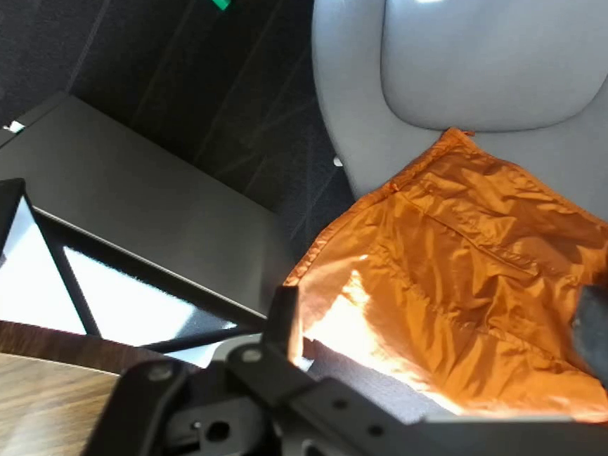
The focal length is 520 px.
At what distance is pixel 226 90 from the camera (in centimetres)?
121.5

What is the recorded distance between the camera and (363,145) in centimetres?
85.7

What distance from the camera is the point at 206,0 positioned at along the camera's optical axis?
1126 mm

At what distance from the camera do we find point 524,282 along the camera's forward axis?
2.383 ft

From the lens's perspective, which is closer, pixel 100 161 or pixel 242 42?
pixel 100 161

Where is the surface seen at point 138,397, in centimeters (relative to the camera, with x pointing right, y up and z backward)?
(-3.2, -3.3, -10.2)

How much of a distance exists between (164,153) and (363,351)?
2.404 ft

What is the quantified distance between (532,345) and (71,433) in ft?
1.89

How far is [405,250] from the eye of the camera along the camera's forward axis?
2.442 feet

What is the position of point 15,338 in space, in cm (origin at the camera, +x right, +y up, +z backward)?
(-13.6, -5.2, -25.5)

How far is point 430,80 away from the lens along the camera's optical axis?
813 millimetres

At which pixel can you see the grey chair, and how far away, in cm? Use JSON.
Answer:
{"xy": [523, 57], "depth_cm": 79.2}

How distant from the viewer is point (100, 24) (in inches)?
44.20

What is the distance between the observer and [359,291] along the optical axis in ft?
2.32

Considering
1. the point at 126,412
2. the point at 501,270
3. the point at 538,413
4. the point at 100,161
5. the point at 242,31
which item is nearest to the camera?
the point at 126,412

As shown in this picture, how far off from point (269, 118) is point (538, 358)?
0.84m

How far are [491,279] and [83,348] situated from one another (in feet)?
1.98

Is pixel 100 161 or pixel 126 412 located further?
pixel 100 161

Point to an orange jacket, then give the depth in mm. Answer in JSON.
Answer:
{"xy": [474, 275], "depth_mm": 738}
